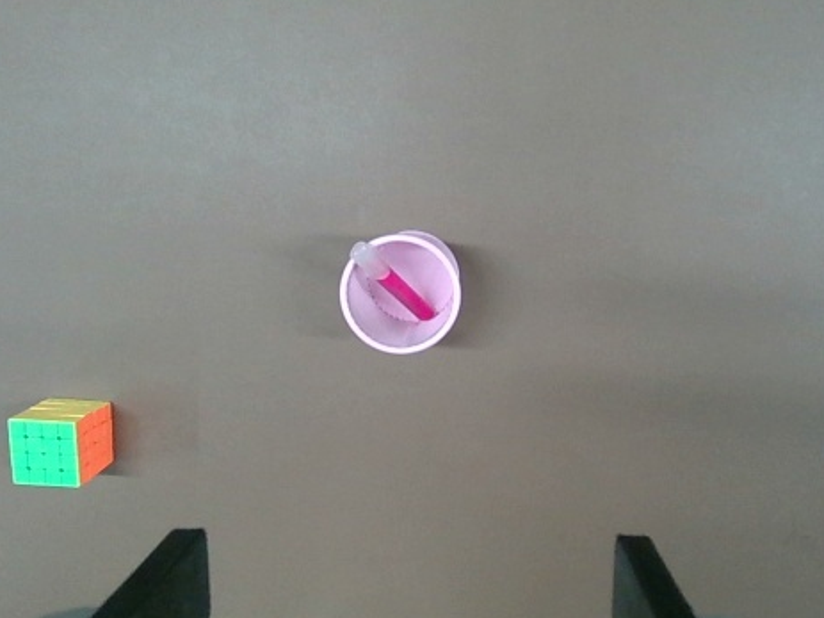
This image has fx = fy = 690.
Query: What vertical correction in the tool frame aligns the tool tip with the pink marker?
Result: Aligning the fingers with the pink marker, as seen in the wrist camera, takes a vertical move of 0.073 metres up.
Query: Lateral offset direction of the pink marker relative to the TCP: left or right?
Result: To bring the tool in line with the pink marker, nudge it left.
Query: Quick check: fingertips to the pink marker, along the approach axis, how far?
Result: Counting only the direction the gripper points, the pink marker is ahead of the jaw tips by 0.346 metres.
